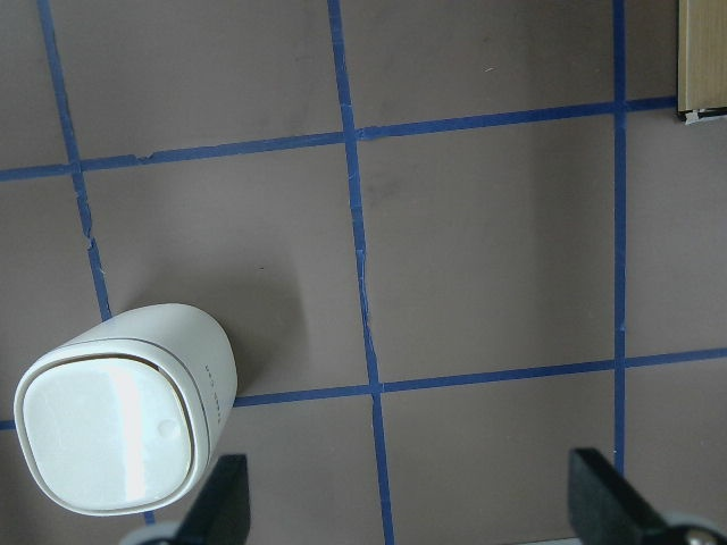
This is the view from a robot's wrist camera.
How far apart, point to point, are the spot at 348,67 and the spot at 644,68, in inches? Approx. 10.0 in.
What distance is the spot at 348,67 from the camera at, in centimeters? Approx. 44.6 cm.
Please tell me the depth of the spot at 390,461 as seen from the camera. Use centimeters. Approx. 52.6 cm.
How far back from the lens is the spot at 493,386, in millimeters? Approx. 510 mm.
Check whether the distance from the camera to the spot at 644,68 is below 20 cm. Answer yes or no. No.
